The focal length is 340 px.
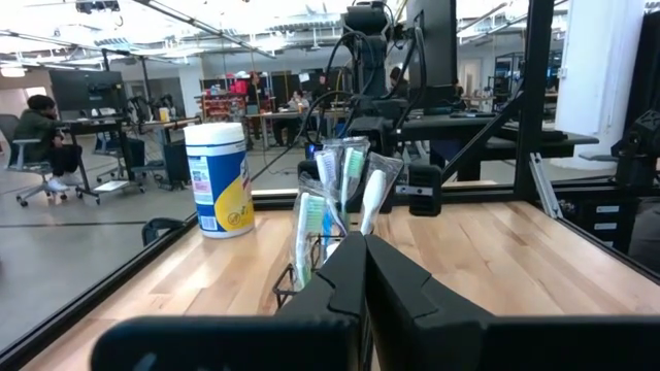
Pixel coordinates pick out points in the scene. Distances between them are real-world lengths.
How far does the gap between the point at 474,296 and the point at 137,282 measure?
503mm

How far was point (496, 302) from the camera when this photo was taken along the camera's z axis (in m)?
0.417

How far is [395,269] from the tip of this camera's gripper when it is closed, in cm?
3.1

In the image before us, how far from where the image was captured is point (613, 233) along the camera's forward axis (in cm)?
78.7

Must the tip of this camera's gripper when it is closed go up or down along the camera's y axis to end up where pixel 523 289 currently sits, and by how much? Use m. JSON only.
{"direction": "down", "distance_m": 0.114}

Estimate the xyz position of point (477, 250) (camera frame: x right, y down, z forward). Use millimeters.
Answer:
(240, 103, 551)

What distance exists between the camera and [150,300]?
47.7 cm

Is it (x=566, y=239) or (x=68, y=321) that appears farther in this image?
(x=566, y=239)

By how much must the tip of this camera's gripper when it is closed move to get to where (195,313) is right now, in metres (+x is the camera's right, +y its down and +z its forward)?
(-0.191, 0.146, 0.327)

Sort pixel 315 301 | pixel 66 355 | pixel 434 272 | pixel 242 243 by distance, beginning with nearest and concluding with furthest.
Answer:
pixel 315 301, pixel 66 355, pixel 434 272, pixel 242 243

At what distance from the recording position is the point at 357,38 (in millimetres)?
548

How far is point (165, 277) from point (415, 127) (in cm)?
88.3

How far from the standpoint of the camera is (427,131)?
3.708 ft

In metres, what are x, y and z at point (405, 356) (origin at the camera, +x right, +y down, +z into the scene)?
(0.014, 0.032, 0.064)

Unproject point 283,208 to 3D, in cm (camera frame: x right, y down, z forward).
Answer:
(-12.4, 5.0, 83.3)

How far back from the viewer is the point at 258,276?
1.706 ft

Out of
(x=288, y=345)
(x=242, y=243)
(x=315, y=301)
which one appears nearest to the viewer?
(x=288, y=345)

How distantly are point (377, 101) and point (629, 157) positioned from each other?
2.143 ft

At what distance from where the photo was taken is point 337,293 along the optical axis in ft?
0.218

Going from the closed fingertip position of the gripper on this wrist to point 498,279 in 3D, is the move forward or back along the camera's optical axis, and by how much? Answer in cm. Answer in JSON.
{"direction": "forward", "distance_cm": 35.6}

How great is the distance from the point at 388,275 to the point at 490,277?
1.517 ft

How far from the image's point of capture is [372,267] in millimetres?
86

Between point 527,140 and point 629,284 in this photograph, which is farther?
point 527,140

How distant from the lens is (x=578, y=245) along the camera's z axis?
1.783 ft

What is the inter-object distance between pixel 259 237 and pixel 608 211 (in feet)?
2.640

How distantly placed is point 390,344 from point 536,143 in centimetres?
81.8

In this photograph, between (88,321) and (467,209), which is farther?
(467,209)
